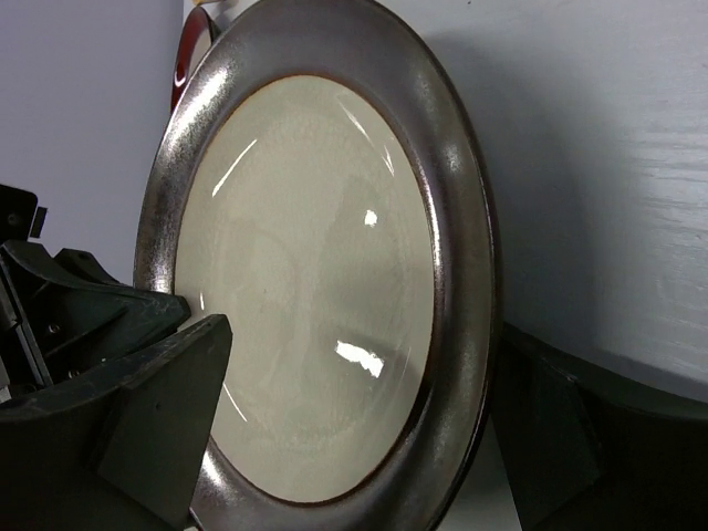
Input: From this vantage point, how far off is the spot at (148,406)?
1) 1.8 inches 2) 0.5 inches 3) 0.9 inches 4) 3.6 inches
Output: 4
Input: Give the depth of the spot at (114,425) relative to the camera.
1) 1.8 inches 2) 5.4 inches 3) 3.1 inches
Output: 3
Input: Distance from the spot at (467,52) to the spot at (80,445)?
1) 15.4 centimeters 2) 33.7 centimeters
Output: 1
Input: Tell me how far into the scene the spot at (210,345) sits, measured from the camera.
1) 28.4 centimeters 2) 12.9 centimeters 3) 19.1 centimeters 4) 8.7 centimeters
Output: 2
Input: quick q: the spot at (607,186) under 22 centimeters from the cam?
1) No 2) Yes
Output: 2
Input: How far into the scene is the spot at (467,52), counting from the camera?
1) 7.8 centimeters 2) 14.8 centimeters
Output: 2
